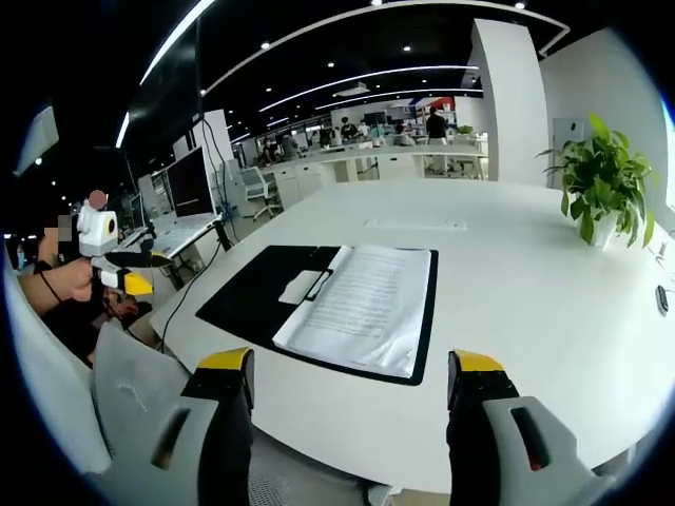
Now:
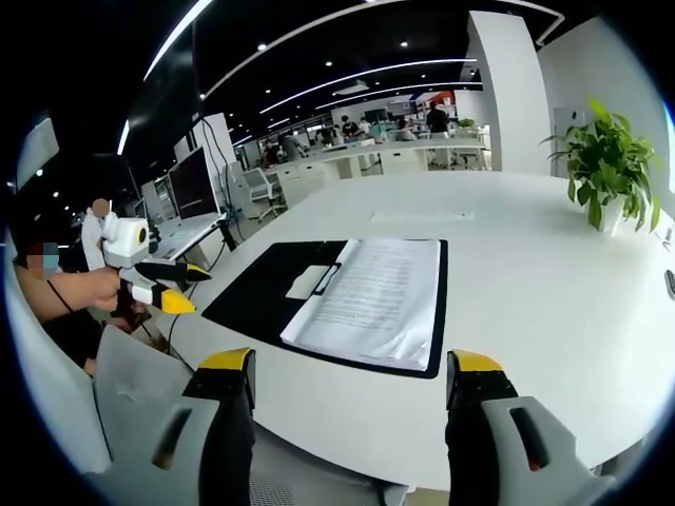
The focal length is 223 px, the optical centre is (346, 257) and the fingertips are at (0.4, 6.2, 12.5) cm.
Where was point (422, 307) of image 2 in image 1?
[409, 316]
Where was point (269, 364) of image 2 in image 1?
[263, 366]
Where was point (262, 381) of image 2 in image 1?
[255, 382]
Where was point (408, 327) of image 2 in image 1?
[395, 336]
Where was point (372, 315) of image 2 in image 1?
[361, 323]
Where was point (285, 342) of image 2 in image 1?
[277, 345]
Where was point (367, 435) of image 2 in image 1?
[355, 438]
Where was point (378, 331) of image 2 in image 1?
[366, 338]
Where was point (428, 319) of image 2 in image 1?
[415, 329]
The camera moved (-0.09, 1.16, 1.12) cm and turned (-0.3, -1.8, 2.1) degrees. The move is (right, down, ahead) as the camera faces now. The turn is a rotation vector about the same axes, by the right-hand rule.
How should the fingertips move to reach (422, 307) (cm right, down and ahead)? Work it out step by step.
Match in image 1: (409, 316)
Lens distortion: small
Corrected for the turn = (409, 316) rotated by (0.3, 1.8, -2.1) degrees = (419, 313)
Disparity in y = 313 - 307 = 6 px, too small to triangulate
Depth by eye ≈ 30.2 cm
Right of the camera ≈ 10.9 cm
Down from the camera ≈ 7.1 cm
From the fingertips = (right, down, depth) - fingertips = (10.9, 7.1, 30.2) - (0.4, 6.2, 12.5) = (10.5, 0.9, 17.7) cm
Would the fingertips close on that exact spot? no
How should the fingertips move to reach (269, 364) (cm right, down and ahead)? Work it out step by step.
Match in image 1: (263, 366)
Lens distortion: too large to triangulate
Depth by eye ≈ 28.4 cm
Right of the camera ≈ -11.2 cm
Down from the camera ≈ 15.5 cm
From the fingertips = (right, down, depth) - fingertips = (-11.2, 15.5, 28.4) - (0.4, 6.2, 12.5) = (-11.6, 9.3, 15.9) cm
Would the fingertips close on that exact spot? no
